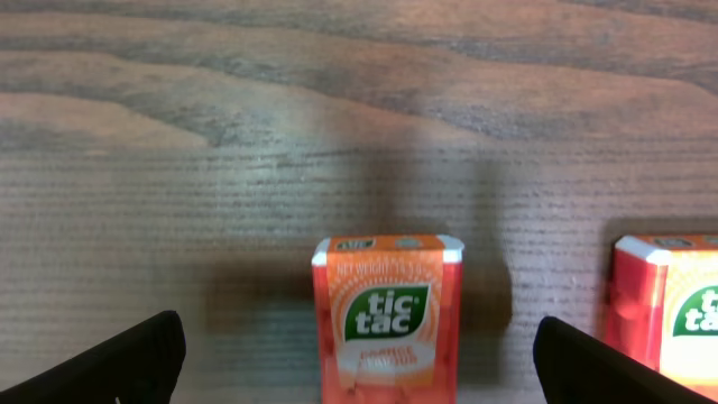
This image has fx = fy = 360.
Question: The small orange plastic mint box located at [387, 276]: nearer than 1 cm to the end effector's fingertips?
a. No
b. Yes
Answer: a

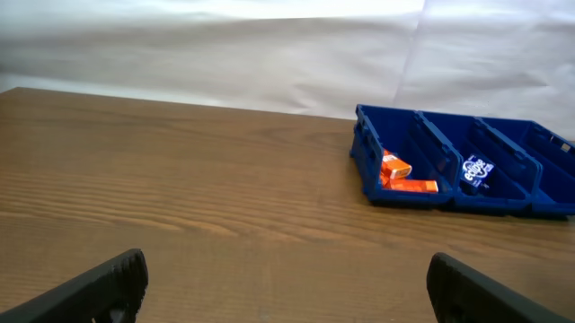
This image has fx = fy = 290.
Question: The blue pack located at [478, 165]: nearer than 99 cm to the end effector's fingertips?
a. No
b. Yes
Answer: b

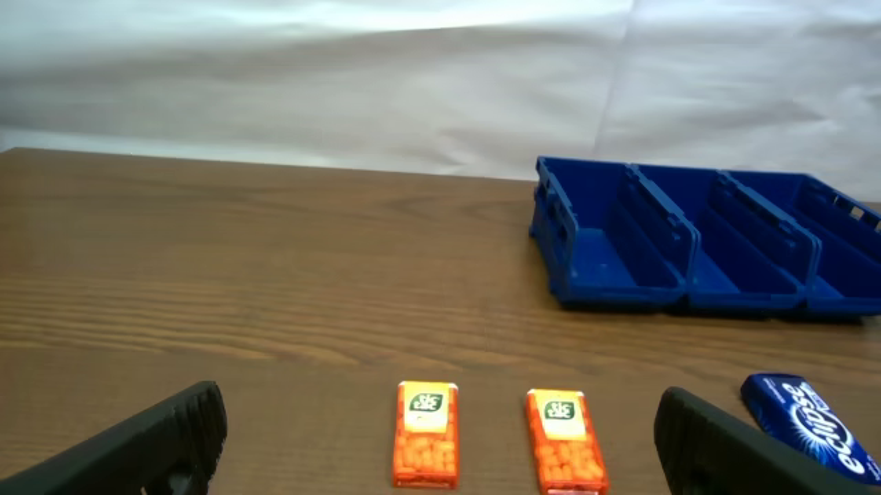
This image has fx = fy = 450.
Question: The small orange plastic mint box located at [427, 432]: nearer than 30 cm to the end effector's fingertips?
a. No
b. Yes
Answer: b

